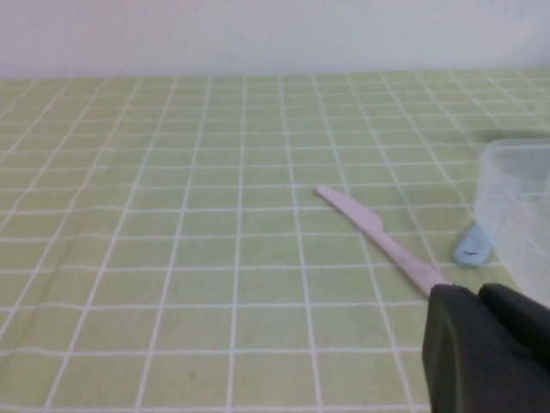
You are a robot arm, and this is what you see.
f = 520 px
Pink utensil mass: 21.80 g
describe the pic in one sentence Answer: A pink plastic utensil lies on a greenish tiled surface near a blue item and a pale translucent container, with a black gripper at the lower right.
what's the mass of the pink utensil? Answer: The pink utensil's mass is 21.80 g.
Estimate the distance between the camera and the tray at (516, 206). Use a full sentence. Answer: The tray at (516, 206) is at a depth of 35.4 cm.
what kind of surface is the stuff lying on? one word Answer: Tile
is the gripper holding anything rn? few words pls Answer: Nothing that can be seen
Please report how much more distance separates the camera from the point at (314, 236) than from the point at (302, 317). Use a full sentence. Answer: The depth of the point at (314, 236) exceeds that of the point at (302, 317) by 7.7 cm.
